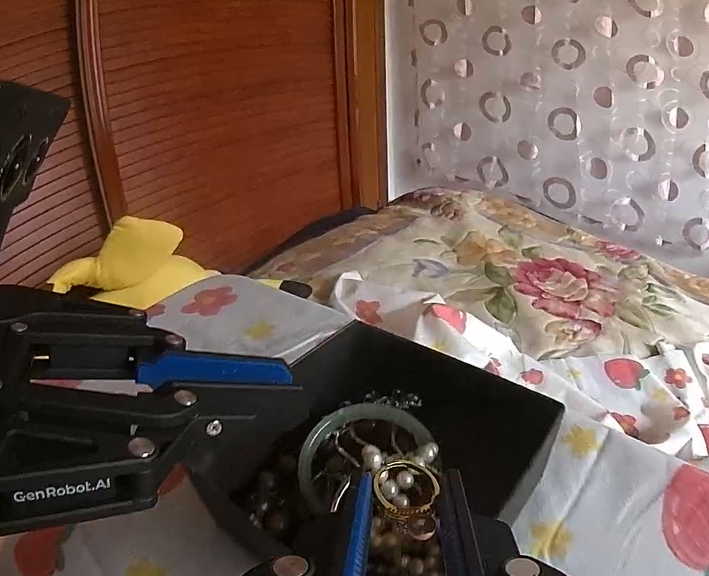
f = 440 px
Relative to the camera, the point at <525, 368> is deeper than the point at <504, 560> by five hundred eighty-six millimetres.
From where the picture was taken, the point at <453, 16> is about one thousand seven hundred fifty-nine millimetres away.
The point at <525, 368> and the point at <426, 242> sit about four hundred ninety-five millimetres from each other.
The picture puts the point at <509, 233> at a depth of one thousand one hundred forty-six millimetres.
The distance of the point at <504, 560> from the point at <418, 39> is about two thousand two hundred seventy-four millimetres.
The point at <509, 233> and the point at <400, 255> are three hundred forty-three millimetres apart.
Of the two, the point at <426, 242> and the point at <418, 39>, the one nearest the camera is the point at <426, 242>.
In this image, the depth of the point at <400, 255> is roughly one thousand twenty millimetres.
